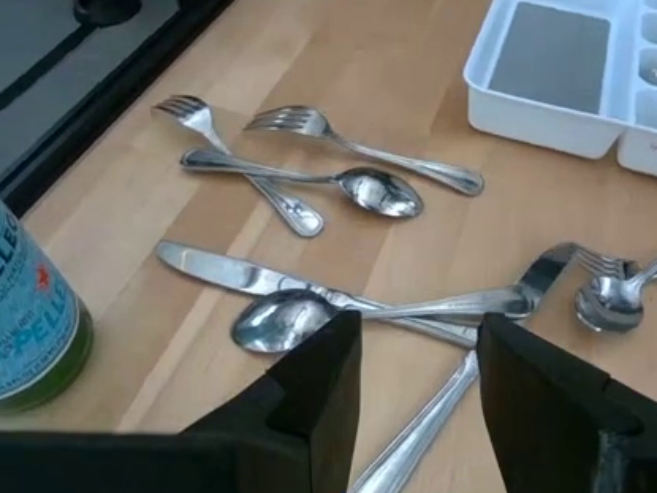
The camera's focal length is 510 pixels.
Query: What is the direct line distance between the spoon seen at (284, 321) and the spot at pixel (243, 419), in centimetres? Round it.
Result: 24
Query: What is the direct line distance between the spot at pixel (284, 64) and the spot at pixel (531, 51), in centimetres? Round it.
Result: 23
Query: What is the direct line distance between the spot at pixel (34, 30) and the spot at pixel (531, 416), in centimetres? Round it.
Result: 246
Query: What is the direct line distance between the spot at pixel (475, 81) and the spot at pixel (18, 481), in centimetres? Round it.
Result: 41
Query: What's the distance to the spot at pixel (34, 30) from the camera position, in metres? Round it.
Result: 2.06
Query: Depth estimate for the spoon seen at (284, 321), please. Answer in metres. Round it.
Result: 0.30
